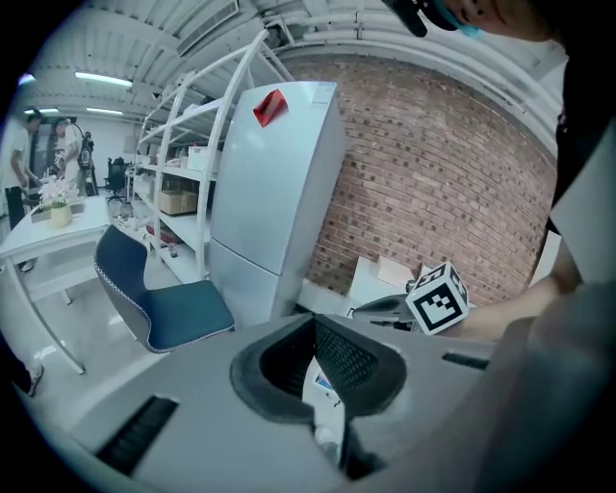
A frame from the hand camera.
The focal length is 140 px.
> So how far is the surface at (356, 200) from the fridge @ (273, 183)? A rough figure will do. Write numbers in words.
sixty-nine centimetres
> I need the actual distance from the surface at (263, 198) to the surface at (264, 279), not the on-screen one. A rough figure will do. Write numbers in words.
thirty-eight centimetres
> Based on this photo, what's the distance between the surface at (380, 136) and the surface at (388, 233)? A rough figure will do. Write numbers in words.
seventy-four centimetres
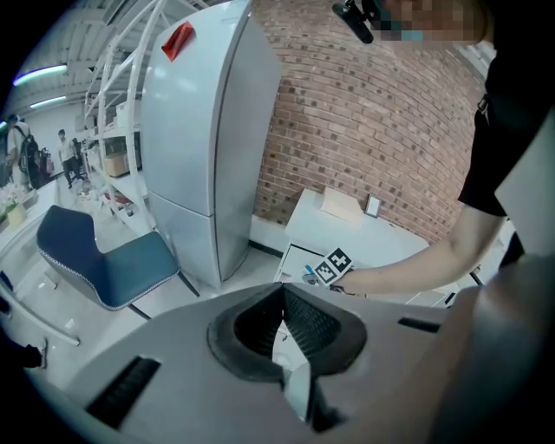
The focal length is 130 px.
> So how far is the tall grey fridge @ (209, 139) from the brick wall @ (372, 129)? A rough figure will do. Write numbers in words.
ninety-four centimetres
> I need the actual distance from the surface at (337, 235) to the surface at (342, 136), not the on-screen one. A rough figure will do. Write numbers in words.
sixty-seven centimetres
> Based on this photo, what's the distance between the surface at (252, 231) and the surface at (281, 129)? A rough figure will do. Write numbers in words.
ninety-one centimetres
